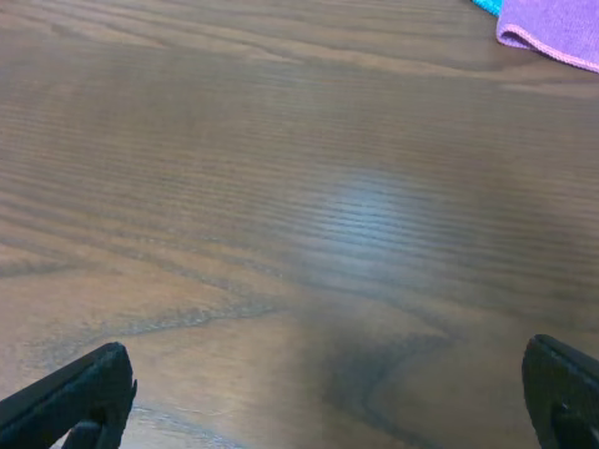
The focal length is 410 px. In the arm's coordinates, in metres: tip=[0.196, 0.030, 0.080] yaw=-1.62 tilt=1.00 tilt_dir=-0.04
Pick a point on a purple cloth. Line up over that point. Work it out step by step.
Purple cloth: at (598, 35)
Where the gripper would land: (321, 420)
Error right in the image ≈ 0.191 m
Error up in the image ≈ 0.241 m
Image right, in the arm's axes = (cos(yaw), sin(yaw)) = (cos(-1.62), sin(-1.62)) = (-0.049, -0.999)
Image up, in the arm's axes = (-sin(yaw), cos(yaw)) = (0.999, -0.049)
Move = error right · image right + error up · image up = 0.191 · (-0.049, -0.999) + 0.241 · (0.999, -0.049) = (0.231, -0.203) m
New position = tip + move = (0.196, 0.030) + (0.231, -0.203) = (0.427, -0.173) m
Distance to move = √(0.231² + (-0.203)²) = 0.308 m
Lined up before the move (within 0.02 m)? 0.308 ≥ 0.02, so no
